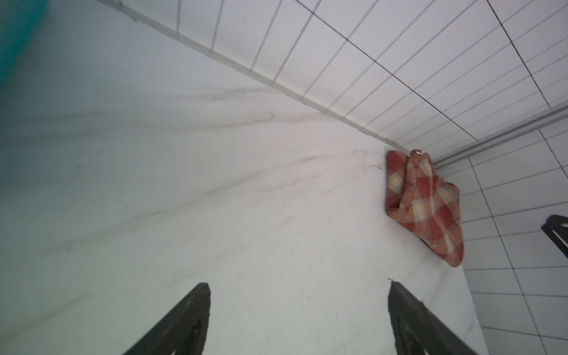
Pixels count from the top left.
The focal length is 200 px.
The spot at (110, 104) — depth, in centimeters?
=> Approximately 24.2 cm
How far does the camera sit from the spot at (516, 341), in centimeters?
=> Approximately 49.5 cm
Is the spot at (413, 224) in excess of 70 cm from the lens?
=> Nope
Could you tell me how far apart the spot at (516, 341) and the spot at (235, 101) really are, in centimeters?
=> Approximately 84.2 cm
Which sits in front relative to the camera, the spot at (75, 342) or the spot at (444, 244)?
=> The spot at (75, 342)
Find the distance between the spot at (110, 104) and the spot at (413, 224). I need it in centimeters.
=> Approximately 55.2 cm
Estimate the camera's range to the spot at (235, 101). I need it in centimeters.
=> Approximately 34.0 cm
